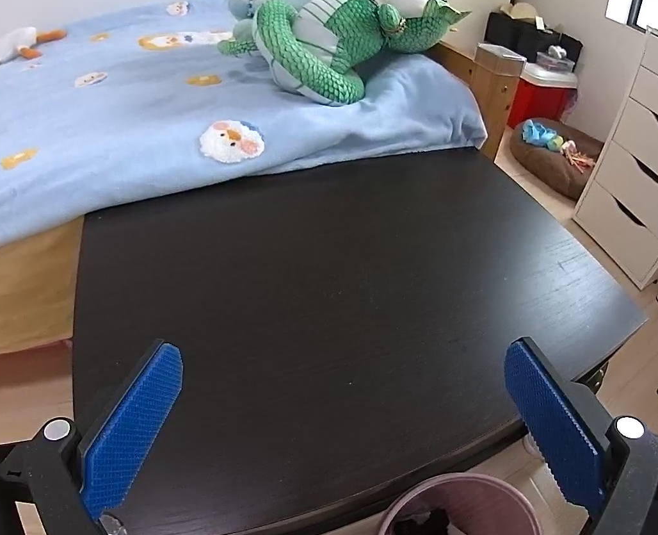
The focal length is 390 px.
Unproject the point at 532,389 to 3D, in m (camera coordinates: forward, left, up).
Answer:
(0.093, -0.054, -0.034)

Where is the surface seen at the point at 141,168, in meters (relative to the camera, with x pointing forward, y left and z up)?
(0.438, 0.233, 0.118)

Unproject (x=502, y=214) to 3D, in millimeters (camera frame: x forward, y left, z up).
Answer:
(475, -225, 66)

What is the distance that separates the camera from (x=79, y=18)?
1.01 meters

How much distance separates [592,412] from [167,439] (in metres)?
0.28

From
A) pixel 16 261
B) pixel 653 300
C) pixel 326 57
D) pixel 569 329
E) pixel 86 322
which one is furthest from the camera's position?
pixel 653 300

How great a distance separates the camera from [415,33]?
0.57m

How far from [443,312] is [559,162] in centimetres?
117.9

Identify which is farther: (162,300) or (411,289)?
(411,289)

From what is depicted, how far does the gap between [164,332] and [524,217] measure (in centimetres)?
45.0

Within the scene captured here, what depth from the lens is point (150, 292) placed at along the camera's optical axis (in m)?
0.35

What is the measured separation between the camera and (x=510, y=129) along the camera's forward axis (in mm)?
1544

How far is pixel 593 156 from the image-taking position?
1.27m

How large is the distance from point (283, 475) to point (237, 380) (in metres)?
0.09

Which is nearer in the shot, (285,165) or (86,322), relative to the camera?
(86,322)

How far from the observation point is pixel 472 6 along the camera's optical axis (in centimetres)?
139.9

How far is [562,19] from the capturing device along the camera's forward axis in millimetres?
1318

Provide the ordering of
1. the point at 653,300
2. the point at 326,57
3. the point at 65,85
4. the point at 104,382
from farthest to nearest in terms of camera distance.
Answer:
the point at 653,300, the point at 65,85, the point at 326,57, the point at 104,382

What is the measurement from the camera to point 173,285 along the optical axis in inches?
14.23

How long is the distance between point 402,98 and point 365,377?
44.8 centimetres

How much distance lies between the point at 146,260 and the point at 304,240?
0.559 feet

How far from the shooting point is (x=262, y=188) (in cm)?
47.9
